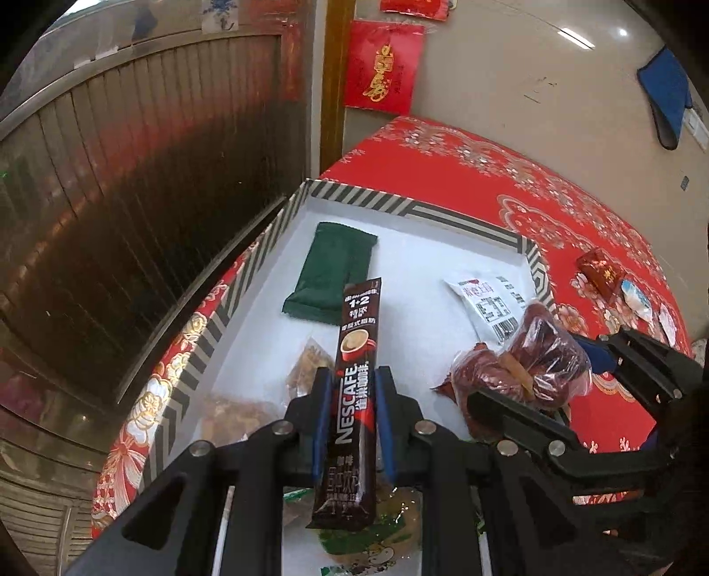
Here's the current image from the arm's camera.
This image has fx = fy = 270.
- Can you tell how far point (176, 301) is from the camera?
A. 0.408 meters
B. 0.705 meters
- A. 0.408 meters
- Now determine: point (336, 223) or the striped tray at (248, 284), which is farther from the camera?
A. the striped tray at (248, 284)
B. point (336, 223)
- B. point (336, 223)
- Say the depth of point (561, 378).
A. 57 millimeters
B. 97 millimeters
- B. 97 millimeters
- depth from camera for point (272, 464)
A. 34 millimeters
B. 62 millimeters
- B. 62 millimeters
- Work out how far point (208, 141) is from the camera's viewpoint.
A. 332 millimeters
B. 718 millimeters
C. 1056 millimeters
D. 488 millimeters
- A. 332 millimeters
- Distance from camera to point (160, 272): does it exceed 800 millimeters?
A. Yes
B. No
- B. No
